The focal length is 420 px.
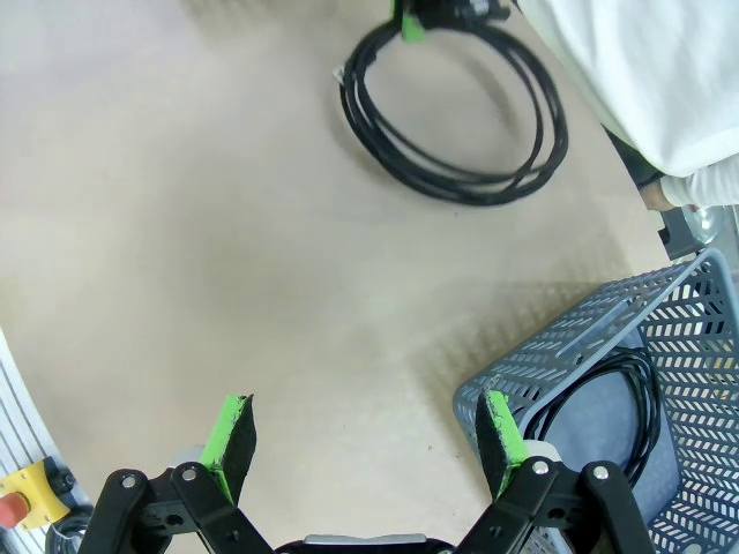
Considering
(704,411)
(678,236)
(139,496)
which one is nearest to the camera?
(139,496)

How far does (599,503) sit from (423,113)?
326mm

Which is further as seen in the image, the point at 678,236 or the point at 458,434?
the point at 678,236

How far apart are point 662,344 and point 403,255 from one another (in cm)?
26.5

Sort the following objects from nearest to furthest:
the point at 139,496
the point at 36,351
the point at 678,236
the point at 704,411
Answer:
the point at 139,496 → the point at 36,351 → the point at 704,411 → the point at 678,236

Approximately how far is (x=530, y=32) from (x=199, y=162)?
35.5 cm

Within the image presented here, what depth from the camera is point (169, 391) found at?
285mm

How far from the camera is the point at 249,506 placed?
28.8 centimetres

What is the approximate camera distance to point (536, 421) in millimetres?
309

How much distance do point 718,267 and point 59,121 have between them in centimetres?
56.2

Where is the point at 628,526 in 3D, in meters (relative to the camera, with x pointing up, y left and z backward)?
(-0.049, -0.053, -0.064)

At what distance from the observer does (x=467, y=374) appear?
12.71 inches

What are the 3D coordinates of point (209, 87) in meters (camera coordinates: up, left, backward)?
(0.169, 0.135, -0.305)

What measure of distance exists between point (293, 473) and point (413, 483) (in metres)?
0.096

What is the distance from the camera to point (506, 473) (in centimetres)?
9.5

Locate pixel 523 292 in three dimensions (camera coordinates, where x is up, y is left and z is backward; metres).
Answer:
(-0.004, -0.130, -0.336)

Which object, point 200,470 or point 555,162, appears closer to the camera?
point 200,470

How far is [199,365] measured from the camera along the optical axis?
0.290 meters

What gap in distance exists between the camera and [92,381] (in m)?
0.274

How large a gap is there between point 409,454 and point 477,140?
0.880 feet

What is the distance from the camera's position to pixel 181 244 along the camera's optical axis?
11.60 inches

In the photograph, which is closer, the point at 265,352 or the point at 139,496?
the point at 139,496

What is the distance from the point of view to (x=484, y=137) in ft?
1.117
